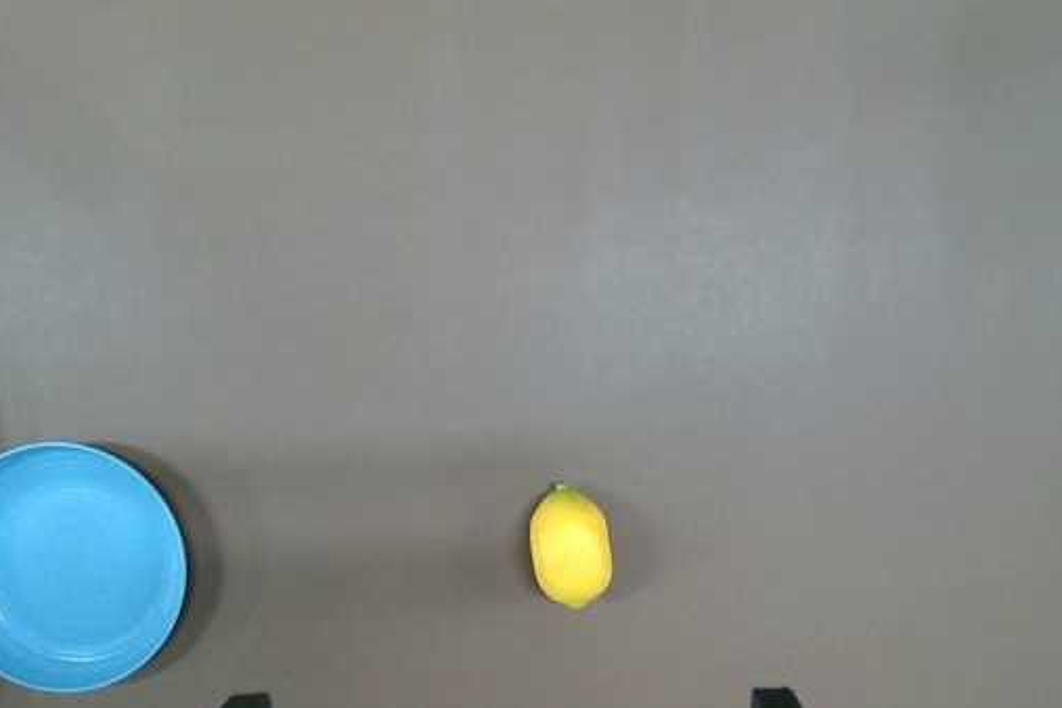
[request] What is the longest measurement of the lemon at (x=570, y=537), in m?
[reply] 0.085 m.
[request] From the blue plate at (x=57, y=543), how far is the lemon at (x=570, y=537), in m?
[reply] 0.411 m.
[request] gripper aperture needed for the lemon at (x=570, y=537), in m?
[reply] 0.057 m.
